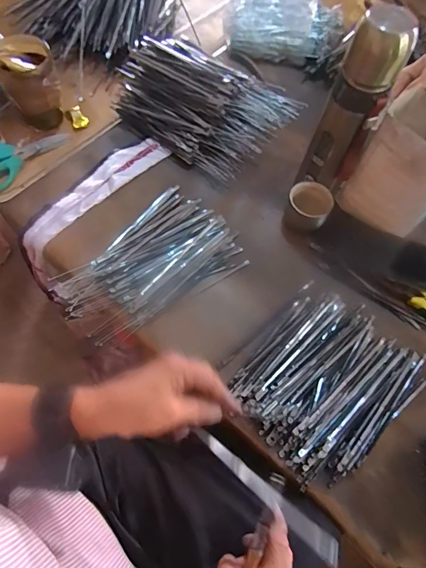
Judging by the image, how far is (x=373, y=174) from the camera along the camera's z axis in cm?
53.2

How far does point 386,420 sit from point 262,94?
53.8 cm

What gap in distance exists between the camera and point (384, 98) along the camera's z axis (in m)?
0.46

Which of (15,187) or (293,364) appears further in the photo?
(15,187)

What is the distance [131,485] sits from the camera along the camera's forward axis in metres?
0.38

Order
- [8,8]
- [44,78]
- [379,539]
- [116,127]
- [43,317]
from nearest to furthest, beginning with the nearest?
1. [379,539]
2. [44,78]
3. [116,127]
4. [8,8]
5. [43,317]

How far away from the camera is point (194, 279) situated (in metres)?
0.53

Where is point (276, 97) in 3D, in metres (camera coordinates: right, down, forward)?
(0.105, -0.308, 0.669)

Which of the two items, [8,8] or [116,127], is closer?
[116,127]

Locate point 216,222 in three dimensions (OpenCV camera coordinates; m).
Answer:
(0.004, -0.087, 0.571)

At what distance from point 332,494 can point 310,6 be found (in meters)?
0.81

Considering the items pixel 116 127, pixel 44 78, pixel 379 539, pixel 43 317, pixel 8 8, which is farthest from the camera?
pixel 43 317

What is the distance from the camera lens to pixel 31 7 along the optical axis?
0.82m

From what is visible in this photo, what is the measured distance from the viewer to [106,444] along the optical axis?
37.6 cm

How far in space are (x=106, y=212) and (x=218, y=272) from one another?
0.665ft

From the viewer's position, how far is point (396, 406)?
1.508 feet

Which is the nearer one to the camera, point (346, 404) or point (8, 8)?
point (346, 404)

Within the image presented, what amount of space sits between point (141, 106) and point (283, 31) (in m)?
0.32

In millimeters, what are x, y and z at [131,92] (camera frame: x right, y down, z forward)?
(-143, -322, 668)

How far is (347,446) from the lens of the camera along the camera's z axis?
0.42 meters

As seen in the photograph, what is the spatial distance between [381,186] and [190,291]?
30.1cm

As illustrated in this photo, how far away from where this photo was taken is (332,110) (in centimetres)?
50.5

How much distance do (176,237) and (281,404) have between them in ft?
0.92
